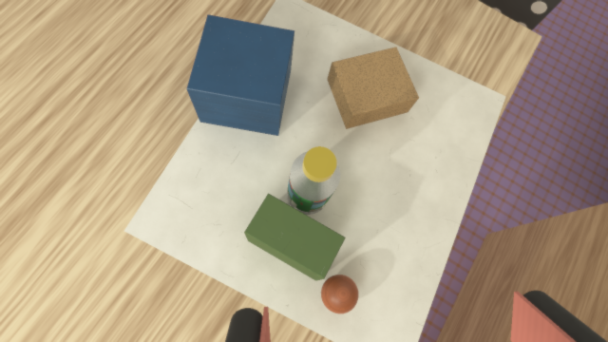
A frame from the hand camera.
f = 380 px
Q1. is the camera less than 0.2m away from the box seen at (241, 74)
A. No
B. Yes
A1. A

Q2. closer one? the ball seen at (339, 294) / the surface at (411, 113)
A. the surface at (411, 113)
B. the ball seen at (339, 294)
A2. B

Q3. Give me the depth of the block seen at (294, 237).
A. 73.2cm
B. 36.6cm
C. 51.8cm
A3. B

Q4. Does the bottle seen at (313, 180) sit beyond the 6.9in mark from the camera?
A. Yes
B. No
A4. A

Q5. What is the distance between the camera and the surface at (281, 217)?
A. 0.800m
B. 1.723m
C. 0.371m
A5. C

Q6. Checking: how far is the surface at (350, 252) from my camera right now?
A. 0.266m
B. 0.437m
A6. B

